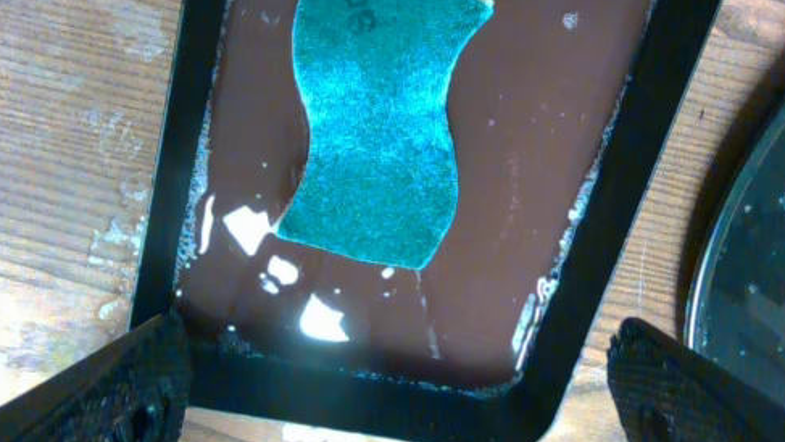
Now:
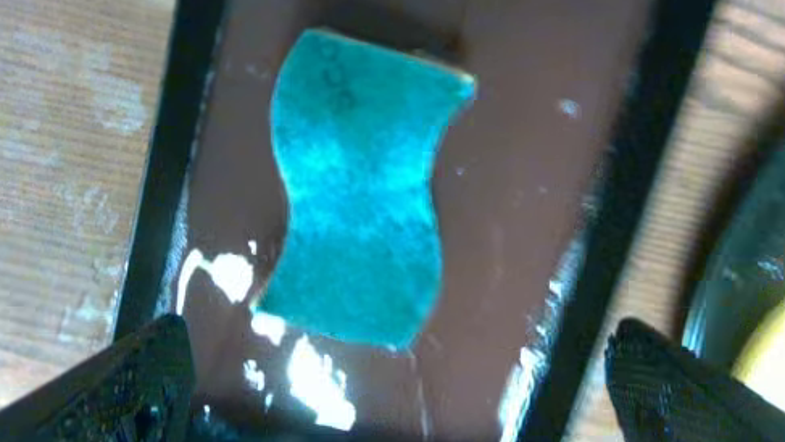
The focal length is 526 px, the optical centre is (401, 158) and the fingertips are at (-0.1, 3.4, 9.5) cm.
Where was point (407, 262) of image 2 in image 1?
[424, 186]
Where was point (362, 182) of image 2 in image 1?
[382, 106]
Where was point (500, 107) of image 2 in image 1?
[519, 31]
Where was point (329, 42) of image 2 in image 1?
out of view
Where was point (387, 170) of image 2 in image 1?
[408, 93]
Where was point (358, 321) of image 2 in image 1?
[378, 243]
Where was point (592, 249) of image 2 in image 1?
[609, 178]
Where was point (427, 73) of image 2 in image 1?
out of view
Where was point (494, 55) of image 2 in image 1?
out of view
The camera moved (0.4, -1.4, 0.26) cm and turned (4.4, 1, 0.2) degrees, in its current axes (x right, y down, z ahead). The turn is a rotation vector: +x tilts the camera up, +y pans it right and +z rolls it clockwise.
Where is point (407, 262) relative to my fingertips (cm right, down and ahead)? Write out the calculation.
Match in image 1: (424, 186)
Lens distortion: small
Corrected for the turn = (424, 186) rotated by (-4.4, -1, -0.2) degrees = (415, 227)
Shift in y = 227 - 262 = -35 px
Pixels from centre = 227 - 158 = 69 px
Depth = (focal length * move down - pixels from centre * move ahead) / shift = (526 * (-1.4) - 69 * 0.26) / (-35) = (-736.4 - 17.94) / (-35) = -754.34 / (-35) = 21.6 cm
Right of the camera = (x - centre x) * depth / focal length = (407 - 401) * 21.6 / 526 = 0.2 cm
Down from the camera = (y - centre y) * depth / focal length = (262 - 158) * 21.6 / 526 = 4.3 cm
Offset = (right, down, depth) - fingertips = (0.2, 4.3, 21.6) - (-0.1, 3.4, 9.5) = (0.3, 0.9, 12.1) cm
Between the fingers? no
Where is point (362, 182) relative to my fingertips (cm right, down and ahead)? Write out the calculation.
Match in image 1: (382, 106)
Lens distortion: small
Corrected for the turn = (382, 106) rotated by (-4.4, -1, -0.2) degrees = (373, 147)
Shift in y = 147 - 182 = -35 px
Pixels from centre = 147 - 158 = -11 px
Depth = (focal length * move down - pixels from centre * move ahead) / shift = (526 * (-1.4) - (-11) * 0.26) / (-35) = (-736.4 - (-2.86)) / (-35) = -733.54 / (-35) = 21.0 cm
Right of the camera = (x - centre x) * depth / focal length = (362 - 401) * 21.0 / 526 = -1.6 cm
Down from the camera = (y - centre y) * depth / focal length = (182 - 158) * 21.0 / 526 = 1.0 cm
Offset = (right, down, depth) - fingertips = (-1.6, 1.0, 21.0) - (-0.1, 3.4, 9.5) = (-1.5, -2.4, 11.5) cm
Between the fingers? no
